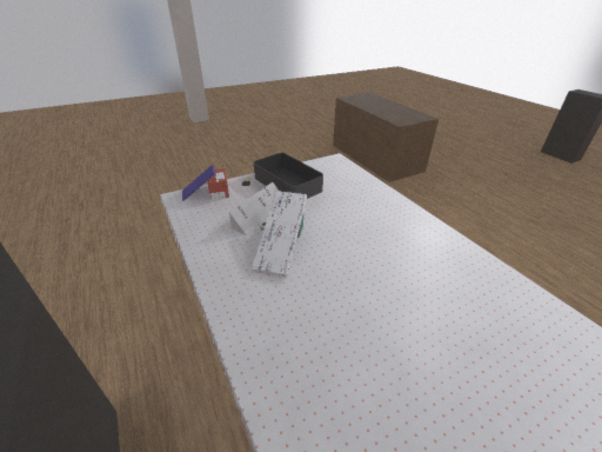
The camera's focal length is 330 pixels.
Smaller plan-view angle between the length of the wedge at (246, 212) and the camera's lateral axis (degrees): 58 degrees
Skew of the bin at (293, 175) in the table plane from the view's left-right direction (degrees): 50 degrees
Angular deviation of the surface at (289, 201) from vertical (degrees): 71 degrees
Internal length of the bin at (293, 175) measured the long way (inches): 6.6 in
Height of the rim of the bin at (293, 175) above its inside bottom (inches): 1.7 in
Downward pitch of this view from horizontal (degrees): 36 degrees
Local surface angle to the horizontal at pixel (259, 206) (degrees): 46 degrees
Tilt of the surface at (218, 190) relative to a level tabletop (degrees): 90 degrees
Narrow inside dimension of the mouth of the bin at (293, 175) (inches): 3.8 in
